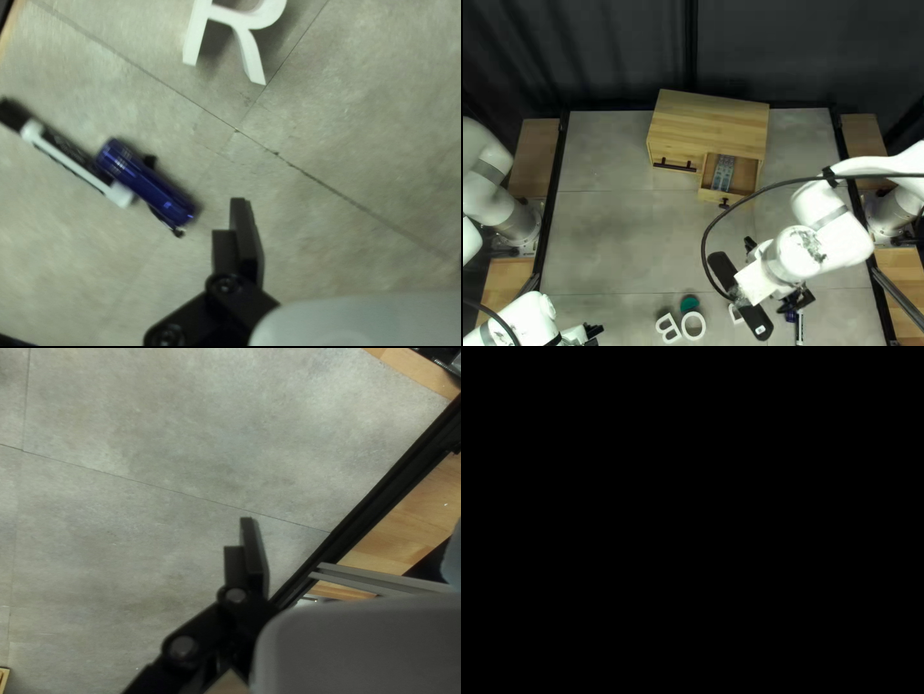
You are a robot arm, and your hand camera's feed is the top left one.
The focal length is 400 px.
The real width of the blue flashlight at pixel (142,181) is roughly 2.2 cm.
At full length, the blue flashlight at pixel (142,181) measures close to 8.8 cm.
